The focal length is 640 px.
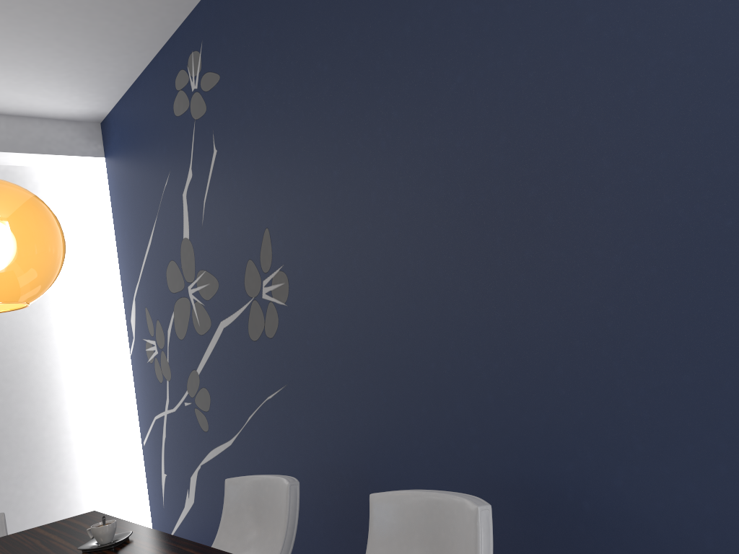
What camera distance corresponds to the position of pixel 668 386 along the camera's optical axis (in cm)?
181

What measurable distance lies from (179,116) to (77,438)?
2.73 metres

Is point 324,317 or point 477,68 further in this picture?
point 324,317

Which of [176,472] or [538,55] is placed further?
[176,472]

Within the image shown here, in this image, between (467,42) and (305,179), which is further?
(305,179)

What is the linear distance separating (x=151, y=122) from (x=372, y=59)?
7.95 ft

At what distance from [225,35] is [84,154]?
223cm

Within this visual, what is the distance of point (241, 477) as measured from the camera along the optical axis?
2.95m

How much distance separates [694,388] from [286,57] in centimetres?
238

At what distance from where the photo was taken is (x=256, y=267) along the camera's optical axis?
3.53 metres

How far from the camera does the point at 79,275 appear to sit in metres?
5.32

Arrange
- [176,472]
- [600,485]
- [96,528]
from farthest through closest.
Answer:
1. [176,472]
2. [96,528]
3. [600,485]

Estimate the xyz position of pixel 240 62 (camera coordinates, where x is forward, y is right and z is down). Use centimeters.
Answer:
(352, -71, -118)

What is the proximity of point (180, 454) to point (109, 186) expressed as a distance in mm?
2303

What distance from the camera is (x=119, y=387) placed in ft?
17.6

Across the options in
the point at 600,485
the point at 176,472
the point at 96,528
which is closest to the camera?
the point at 600,485

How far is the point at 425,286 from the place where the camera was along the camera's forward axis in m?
2.53

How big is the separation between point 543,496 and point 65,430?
417 centimetres

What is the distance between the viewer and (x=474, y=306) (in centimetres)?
234

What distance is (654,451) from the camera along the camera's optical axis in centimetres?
185

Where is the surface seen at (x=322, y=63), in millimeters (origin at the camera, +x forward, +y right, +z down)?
(2948, -214, -982)

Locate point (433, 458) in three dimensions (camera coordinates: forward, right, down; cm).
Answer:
(255, 25, 72)

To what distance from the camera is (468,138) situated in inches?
91.0
